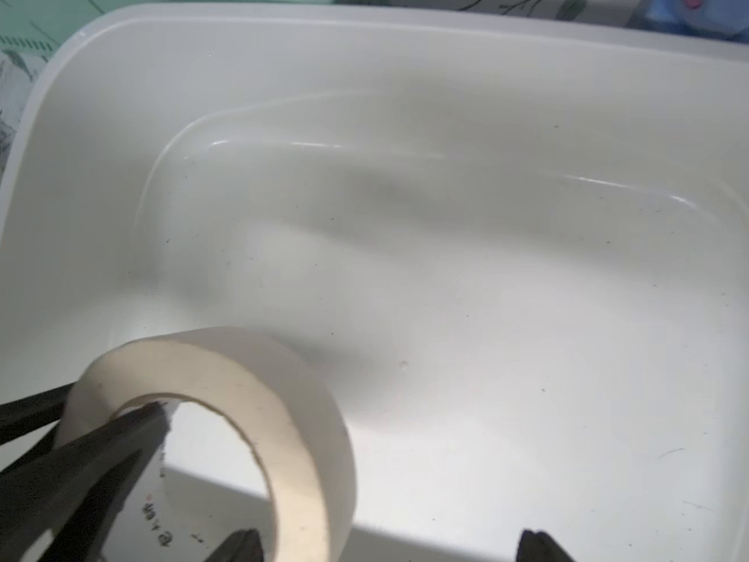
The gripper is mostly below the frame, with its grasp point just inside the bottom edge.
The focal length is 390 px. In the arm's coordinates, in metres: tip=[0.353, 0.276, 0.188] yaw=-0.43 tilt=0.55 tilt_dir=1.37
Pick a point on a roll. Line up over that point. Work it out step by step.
Roll: at (227, 369)
Where the gripper would land: (430, 430)
Gap right in the image ≈ -0.064 m
Gap up in the image ≈ 0.041 m
Image right, in the arm's axes = (cos(yaw), sin(yaw)) = (cos(-0.43), sin(-0.43)) = (0.909, -0.417)
Image up, in the arm's axes = (-sin(yaw), cos(yaw)) = (0.417, 0.909)
Move = gap right × image right + gap up × image up = -0.064 × (0.909, -0.417) + 0.041 × (0.417, 0.909) = (-0.041, 0.064) m
New position = tip + move = (0.353, 0.276) + (-0.041, 0.064) = (0.312, 0.340) m
Distance to move = √((-0.041)² + 0.064²) = 0.076 m
Lined up already (within 0.02 m)? 0.076 ≥ 0.02, so no
